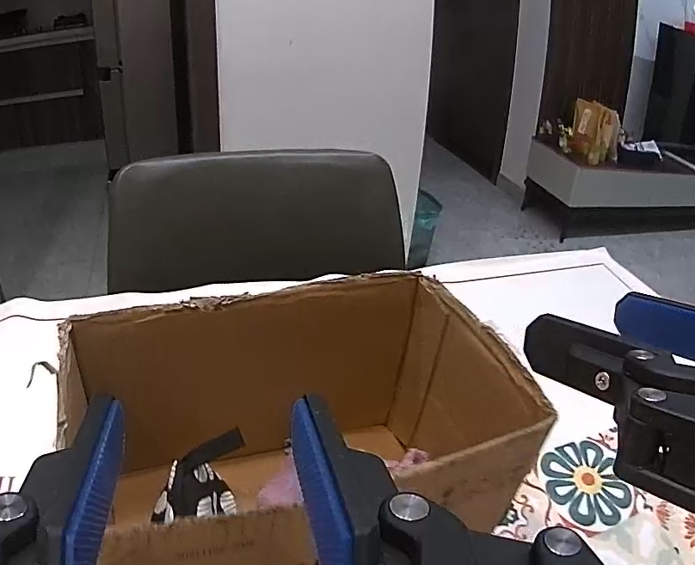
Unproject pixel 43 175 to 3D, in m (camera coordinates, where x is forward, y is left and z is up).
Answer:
(2.532, 1.654, 0.603)

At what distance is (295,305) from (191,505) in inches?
5.24

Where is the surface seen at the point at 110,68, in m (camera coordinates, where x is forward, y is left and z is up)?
(1.341, 0.663, 0.636)

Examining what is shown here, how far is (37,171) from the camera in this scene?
2599mm

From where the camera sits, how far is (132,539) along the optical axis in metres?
0.169

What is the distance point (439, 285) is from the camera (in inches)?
13.43

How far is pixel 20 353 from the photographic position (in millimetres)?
438

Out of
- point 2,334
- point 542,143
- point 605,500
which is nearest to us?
point 605,500

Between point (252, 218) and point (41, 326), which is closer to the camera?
point (41, 326)

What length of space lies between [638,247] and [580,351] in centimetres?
283.5

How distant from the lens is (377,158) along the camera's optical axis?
686 mm

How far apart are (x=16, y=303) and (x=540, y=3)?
8.800ft

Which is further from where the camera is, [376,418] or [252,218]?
[252,218]

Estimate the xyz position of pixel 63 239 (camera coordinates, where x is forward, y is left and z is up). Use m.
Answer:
(1.981, 1.180, 0.183)

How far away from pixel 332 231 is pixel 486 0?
9.088ft

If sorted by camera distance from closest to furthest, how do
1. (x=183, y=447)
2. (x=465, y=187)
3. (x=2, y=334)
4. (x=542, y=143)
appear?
(x=183, y=447) → (x=2, y=334) → (x=542, y=143) → (x=465, y=187)

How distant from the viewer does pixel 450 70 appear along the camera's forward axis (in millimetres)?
3273

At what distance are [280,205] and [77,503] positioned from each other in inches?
23.05

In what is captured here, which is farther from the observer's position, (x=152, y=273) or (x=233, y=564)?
(x=152, y=273)

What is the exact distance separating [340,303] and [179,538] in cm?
18.8

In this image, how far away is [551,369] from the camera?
154 millimetres

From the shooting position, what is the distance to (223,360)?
32.1 cm

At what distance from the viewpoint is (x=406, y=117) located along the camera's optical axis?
4.740ft
